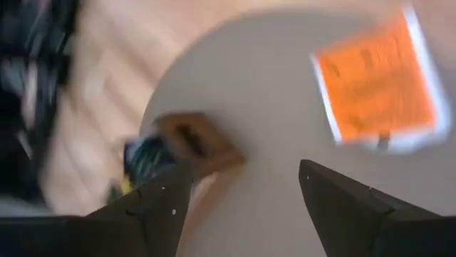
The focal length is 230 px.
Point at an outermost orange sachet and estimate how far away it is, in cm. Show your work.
Pixel: (379, 97)
Endpoints: (360, 37), (389, 132)
Size in the image = sqrt((389 - 360)^2 + (132 - 37)^2) = 99 px
True size ≈ 6.5 cm
Depth = focal length * true size / size in the image = 230 * 6.5 / 99 = 15.1 cm
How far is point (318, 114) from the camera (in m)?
0.177
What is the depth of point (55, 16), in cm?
39.5
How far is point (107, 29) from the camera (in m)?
0.336
